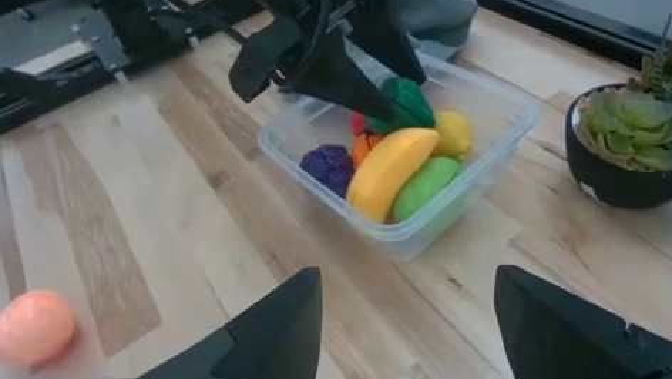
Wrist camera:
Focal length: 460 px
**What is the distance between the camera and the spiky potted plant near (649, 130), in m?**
0.292

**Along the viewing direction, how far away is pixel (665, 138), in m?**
0.288

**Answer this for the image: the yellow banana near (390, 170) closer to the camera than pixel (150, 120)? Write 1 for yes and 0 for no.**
1

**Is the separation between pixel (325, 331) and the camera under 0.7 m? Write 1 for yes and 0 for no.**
1

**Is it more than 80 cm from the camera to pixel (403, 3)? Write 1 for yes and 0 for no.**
0

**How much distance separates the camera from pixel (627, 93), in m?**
0.318

